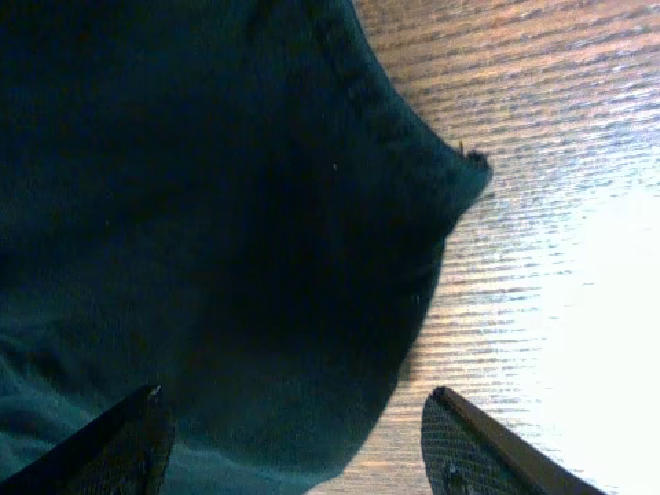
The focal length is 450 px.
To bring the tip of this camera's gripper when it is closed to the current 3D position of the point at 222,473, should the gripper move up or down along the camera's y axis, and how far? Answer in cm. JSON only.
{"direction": "down", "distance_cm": 2.9}

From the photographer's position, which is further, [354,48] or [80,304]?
[80,304]

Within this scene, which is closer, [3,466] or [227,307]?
[227,307]

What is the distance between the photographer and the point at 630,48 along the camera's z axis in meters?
0.079

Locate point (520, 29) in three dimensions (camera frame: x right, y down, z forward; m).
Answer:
(0.033, -0.038, 0.080)

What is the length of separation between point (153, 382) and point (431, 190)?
82 mm

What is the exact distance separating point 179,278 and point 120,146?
0.032 m

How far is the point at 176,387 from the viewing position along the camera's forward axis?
0.359ft

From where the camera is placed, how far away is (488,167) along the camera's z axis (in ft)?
0.293

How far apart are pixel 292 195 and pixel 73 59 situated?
0.172 ft

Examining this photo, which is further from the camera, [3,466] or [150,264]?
[3,466]

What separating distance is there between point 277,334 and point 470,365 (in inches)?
1.77

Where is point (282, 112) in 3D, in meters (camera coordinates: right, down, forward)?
(-0.009, -0.026, 0.087)

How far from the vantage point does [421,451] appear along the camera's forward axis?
109 millimetres

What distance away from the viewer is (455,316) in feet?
0.332

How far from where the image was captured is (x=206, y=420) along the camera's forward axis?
10.9cm

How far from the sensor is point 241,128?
8.9 cm

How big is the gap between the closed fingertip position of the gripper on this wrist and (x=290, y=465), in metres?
0.024

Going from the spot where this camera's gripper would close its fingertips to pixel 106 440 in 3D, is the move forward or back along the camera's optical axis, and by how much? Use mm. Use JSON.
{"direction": "back", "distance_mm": 29}

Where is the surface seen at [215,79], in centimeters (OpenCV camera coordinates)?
(-2.3, -3.3, 8.6)

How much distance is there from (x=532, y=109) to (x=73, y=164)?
0.096 metres

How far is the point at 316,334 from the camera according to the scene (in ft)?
0.330

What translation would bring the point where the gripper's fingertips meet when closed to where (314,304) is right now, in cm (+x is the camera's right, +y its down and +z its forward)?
(0.4, -2.2, 0.4)

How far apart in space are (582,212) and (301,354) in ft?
0.212

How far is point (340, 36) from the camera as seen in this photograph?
82mm
